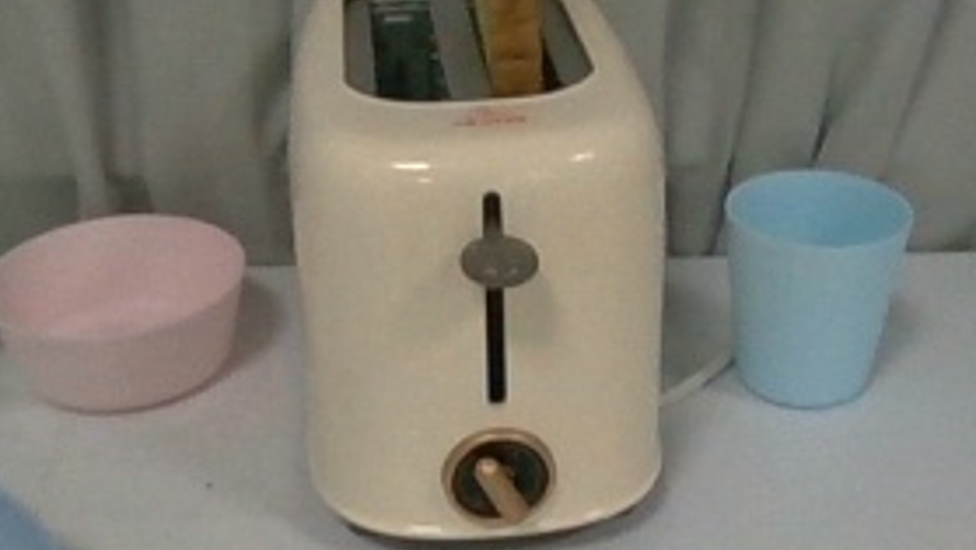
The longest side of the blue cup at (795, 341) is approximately 10.5 cm.
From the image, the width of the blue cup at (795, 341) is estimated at 6.4 cm.
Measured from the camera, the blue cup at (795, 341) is 58.4 cm away.
